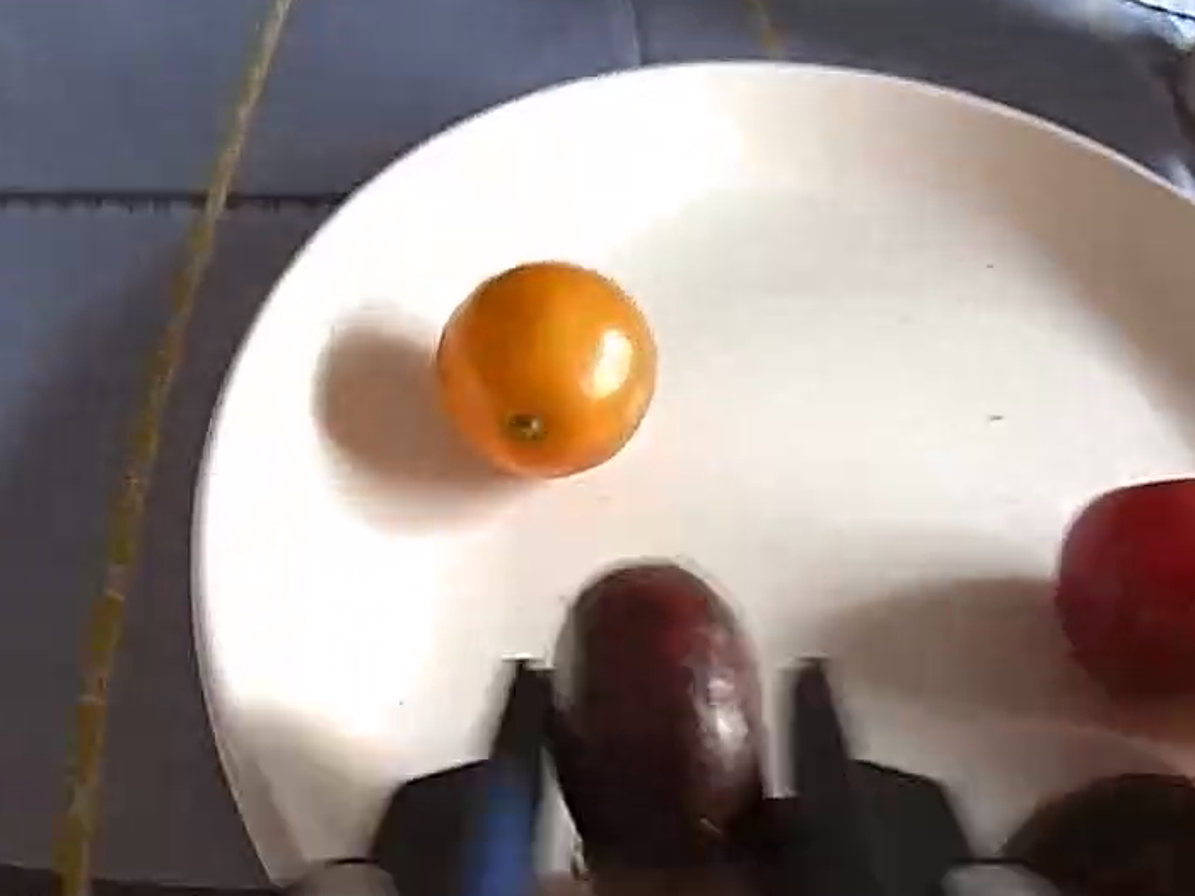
### To centre the plate @ <931, 318>, which direction would be productive to pan, right or left?
right

### Which side of centre would the plate @ <931, 318> appear on in a copy of this photo wrongly mirrored left-to-right once, left or right?
left

### Would turning the camera right swing it away from or toward the red fruit @ <1149, 555>?
toward

### Comparing closeness to the camera, which of these claims is accurate: the dark brown round fruit @ <656, 664> is nearer or the red fruit @ <1149, 555> is nearer?
the dark brown round fruit is nearer

### Of the left or right border of the picture, which does the red fruit @ <1149, 555> sit away from?
left

